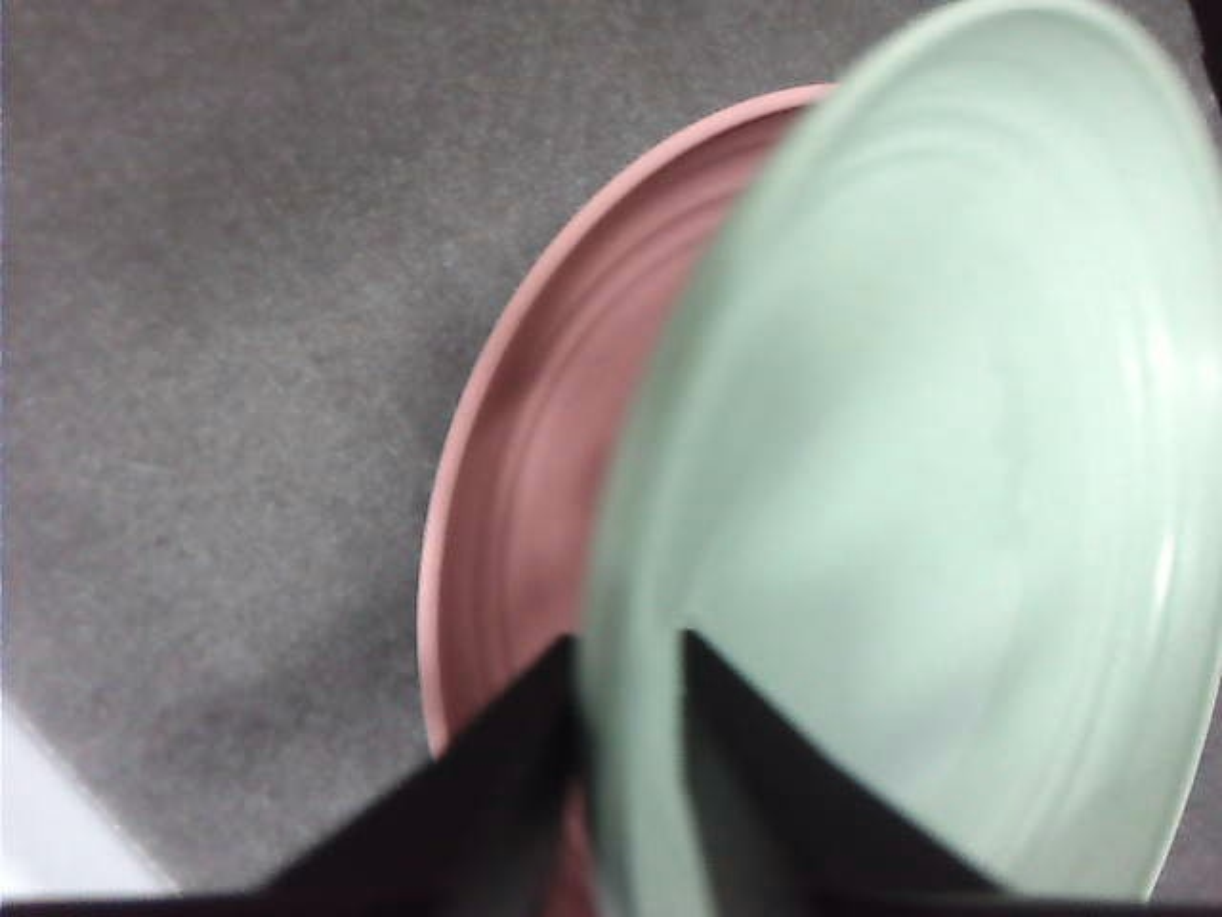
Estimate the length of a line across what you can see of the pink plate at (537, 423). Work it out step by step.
True size ≈ 13.7 cm
Edges: (424, 715), (701, 121)
Size in the image = √((701 − 424)² + (715 − 121)²) = 655 px
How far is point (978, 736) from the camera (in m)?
0.168
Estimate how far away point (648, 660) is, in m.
0.113
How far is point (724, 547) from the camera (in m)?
0.123
